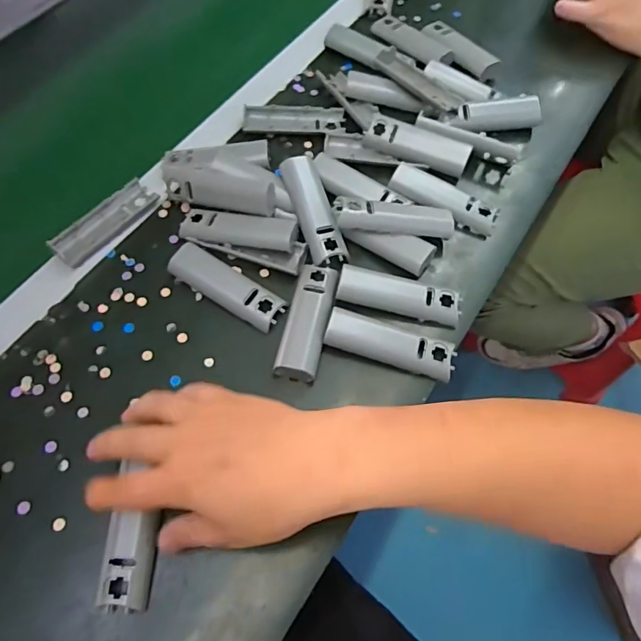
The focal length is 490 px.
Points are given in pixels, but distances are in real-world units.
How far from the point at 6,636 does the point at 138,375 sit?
0.189 m

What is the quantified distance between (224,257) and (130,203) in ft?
0.387

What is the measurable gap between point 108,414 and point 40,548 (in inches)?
3.92

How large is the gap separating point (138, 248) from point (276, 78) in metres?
0.268

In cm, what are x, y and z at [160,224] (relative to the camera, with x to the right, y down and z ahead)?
(-15.2, -9.2, 46.2)

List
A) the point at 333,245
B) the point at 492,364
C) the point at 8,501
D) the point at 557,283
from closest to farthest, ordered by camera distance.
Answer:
the point at 8,501, the point at 333,245, the point at 557,283, the point at 492,364

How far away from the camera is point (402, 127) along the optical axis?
48.9 cm

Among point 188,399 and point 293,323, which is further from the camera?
point 293,323

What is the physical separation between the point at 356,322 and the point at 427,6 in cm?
48.5

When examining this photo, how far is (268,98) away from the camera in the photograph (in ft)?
1.794

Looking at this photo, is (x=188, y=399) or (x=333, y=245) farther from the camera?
(x=333, y=245)

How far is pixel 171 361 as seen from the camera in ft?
1.303

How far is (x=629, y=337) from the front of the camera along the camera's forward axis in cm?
97.0

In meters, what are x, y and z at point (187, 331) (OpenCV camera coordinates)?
(-0.112, 0.009, 0.407)

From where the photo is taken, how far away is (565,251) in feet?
2.303

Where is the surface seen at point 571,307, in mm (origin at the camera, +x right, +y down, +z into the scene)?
(442, -23, 876)

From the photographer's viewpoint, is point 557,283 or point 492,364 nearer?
point 557,283

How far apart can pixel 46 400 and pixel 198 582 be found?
18.2 cm

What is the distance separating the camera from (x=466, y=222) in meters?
0.459

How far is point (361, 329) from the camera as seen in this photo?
15.31 inches

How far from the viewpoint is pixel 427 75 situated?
52.8 centimetres

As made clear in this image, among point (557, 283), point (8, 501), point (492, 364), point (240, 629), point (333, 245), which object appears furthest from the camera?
point (492, 364)

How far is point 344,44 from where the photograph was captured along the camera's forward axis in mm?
569
